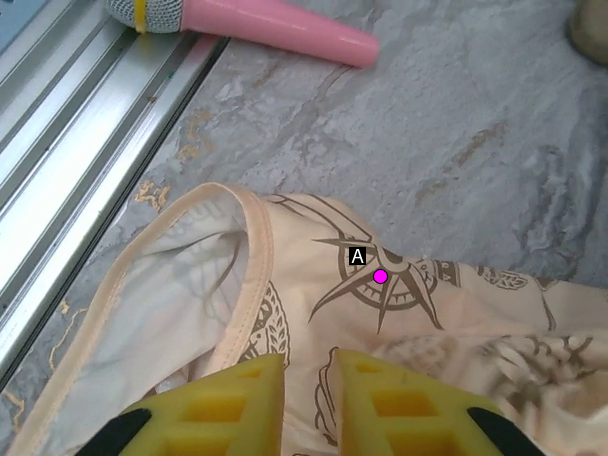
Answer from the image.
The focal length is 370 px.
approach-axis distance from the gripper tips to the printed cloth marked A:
11 cm
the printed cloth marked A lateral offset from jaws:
4 cm right
